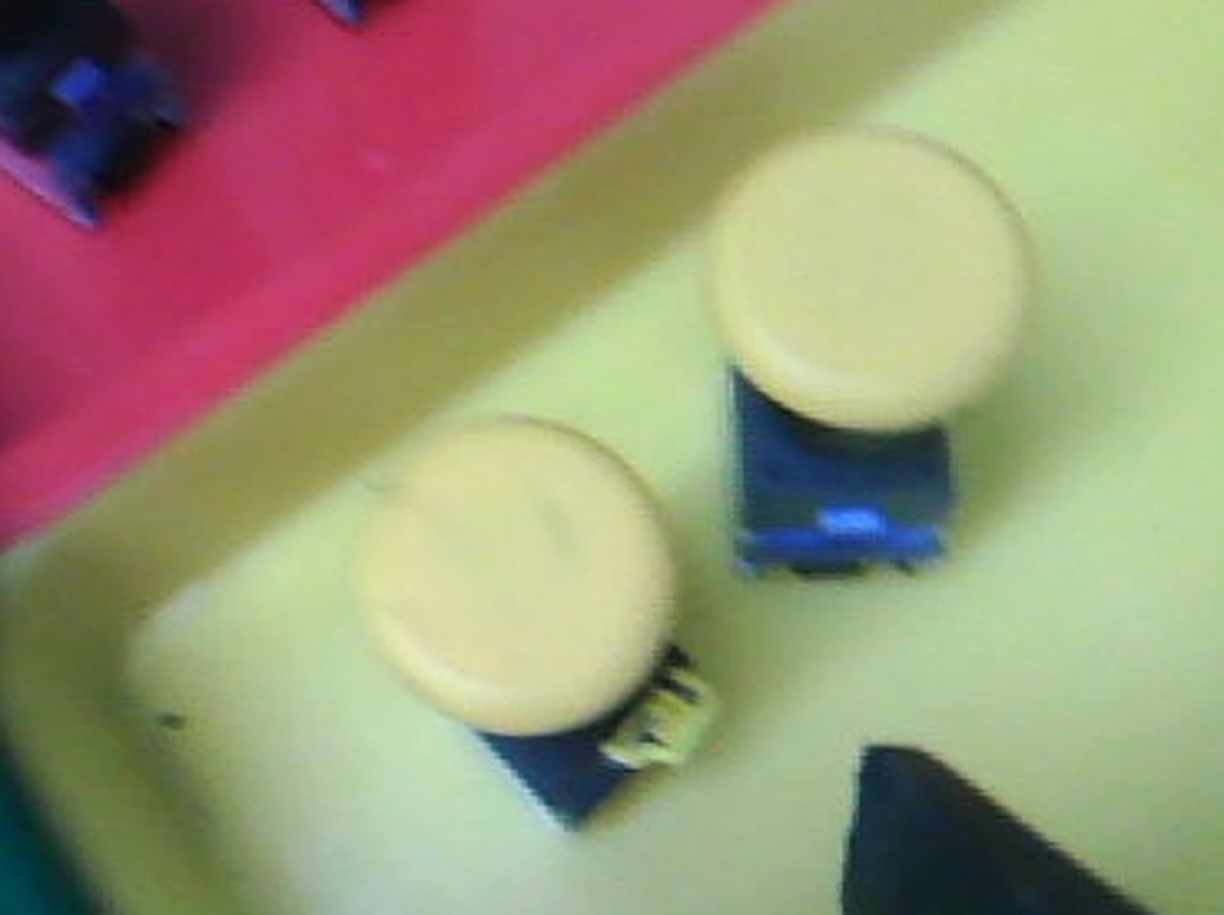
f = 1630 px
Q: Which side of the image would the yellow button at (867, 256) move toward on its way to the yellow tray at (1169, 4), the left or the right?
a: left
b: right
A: b
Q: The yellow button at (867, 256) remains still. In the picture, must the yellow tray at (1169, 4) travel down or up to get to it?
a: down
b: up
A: a
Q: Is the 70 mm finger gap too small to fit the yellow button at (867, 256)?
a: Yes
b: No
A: b
